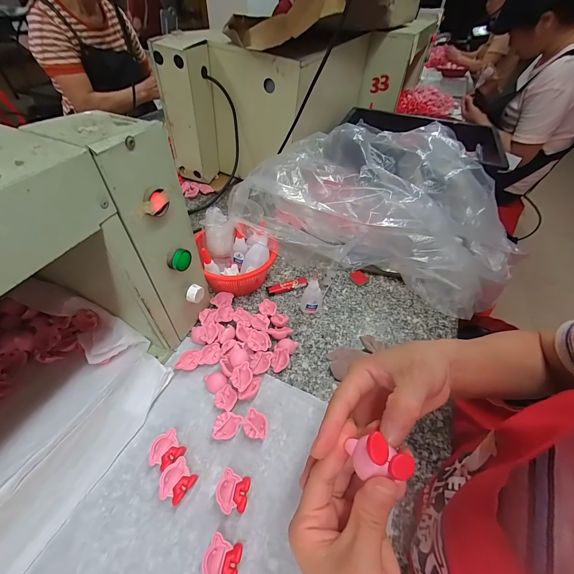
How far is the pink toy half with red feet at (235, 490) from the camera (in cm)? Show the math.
Edge pixels: (227, 467), (227, 514)
Actual span parallel to the image plane ≈ 5.0 cm
Span in the image = 514 − 467 = 47 px
Focal length ≈ 280 px
Depth = focal length × actual span / span in the image = 280 × 5.0 / 47 = 29.8 cm
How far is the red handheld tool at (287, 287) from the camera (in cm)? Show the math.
Edge pixels: (267, 292), (307, 281)
Actual span parallel to the image plane ≈ 7.5 cm
Span in the image = √((307 − 267)² + (292 − 281)²) = 41 px
Depth = focal length × actual span / span in the image = 280 × 7.5 / 41 = 51.2 cm
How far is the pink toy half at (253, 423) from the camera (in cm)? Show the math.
Edge pixels: (253, 408), (253, 439)
Actual span parallel to the image plane ≈ 3.9 cm
Span in the image = 439 − 408 = 31 px
Depth = focal length × actual span / span in the image = 280 × 3.9 / 31 = 35.2 cm
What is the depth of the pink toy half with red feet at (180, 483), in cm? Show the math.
Edge pixels: (187, 465), (160, 499)
Actual span parallel to the image plane ≈ 4.6 cm
Span in the image = √((187 − 160)² + (499 − 465)²) = 43 px
Depth = focal length × actual span / span in the image = 280 × 4.6 / 43 = 30.0 cm
